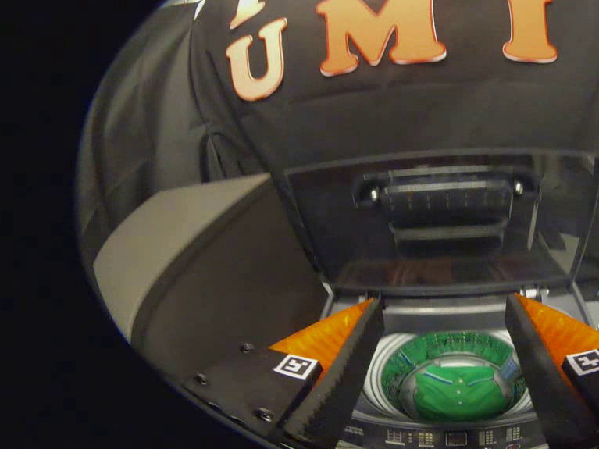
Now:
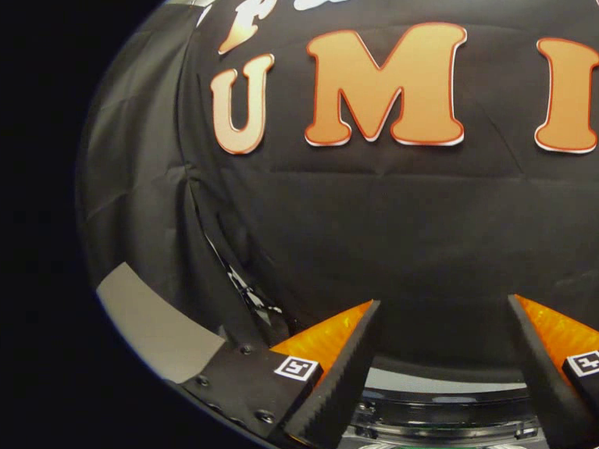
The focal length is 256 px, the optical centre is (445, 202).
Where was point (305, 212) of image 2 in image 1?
[323, 132]
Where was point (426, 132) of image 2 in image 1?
[417, 52]
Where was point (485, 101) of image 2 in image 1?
[461, 28]
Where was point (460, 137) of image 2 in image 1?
[443, 54]
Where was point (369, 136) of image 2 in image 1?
[373, 61]
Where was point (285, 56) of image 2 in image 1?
[296, 18]
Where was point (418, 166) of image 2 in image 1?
[413, 79]
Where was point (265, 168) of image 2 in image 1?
[284, 103]
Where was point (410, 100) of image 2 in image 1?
[402, 33]
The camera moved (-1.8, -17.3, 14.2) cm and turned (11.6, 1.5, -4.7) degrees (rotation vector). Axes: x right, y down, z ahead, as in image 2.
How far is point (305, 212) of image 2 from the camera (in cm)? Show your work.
Match in image 1: (323, 132)
Lens distortion: too large to triangulate
Depth by eye ~ 62.7 cm
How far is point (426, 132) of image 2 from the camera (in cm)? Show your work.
Match in image 1: (417, 52)
Lens distortion: too large to triangulate
Depth by eye ~ 53.2 cm
